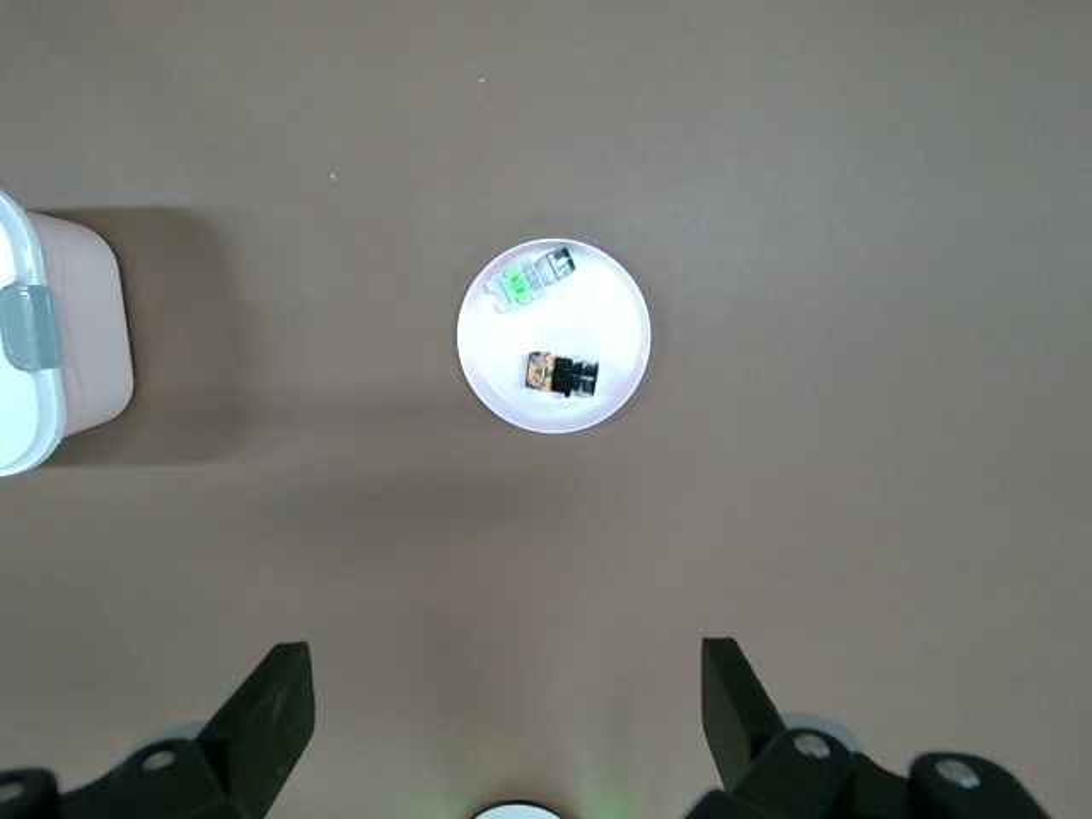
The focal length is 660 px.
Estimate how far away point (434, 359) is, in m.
0.657
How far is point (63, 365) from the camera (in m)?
0.539
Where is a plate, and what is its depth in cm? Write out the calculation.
Location: (589, 316)
Edge pixels: (554, 239), (554, 432)
Size in pixels = 432 - 239 = 193 px
True size ≈ 18.4 cm
Distance = focal length * true size / size in pixels = 660 * 18.4 / 193 = 62.9 cm
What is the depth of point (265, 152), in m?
0.631
